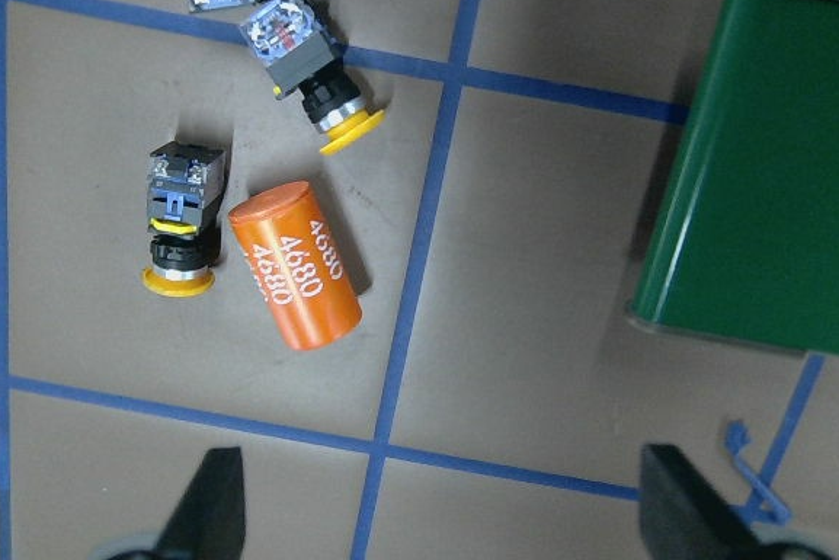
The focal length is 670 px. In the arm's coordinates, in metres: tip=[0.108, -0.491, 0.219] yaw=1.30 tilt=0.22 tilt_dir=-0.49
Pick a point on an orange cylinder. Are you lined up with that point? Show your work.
Orange cylinder: pixel (281, 229)
Going straight down, the gripper lands at: (435, 190)
Offset right in the picture ≈ -0.077 m
Offset up in the picture ≈ -0.008 m
Picture right, in the arm's axes = (cos(yaw), sin(yaw)) = (cos(1.30), sin(1.30)) = (0.267, 0.964)
Picture up, in the arm's axes = (-sin(yaw), cos(yaw)) = (-0.964, 0.267)
Move = offset right × picture right + offset up × picture up = -0.077 × (0.267, 0.964) + (-0.008) × (-0.964, 0.267) = (-0.013, -0.076) m
New position = tip + move = (0.108, -0.491) + (-0.013, -0.076) = (0.095, -0.567) m
Length of the move = √((-0.013)² + (-0.076)²) = 0.077 m
Lined up (within 0.02 m)? 0.077 ≥ 0.02, so no
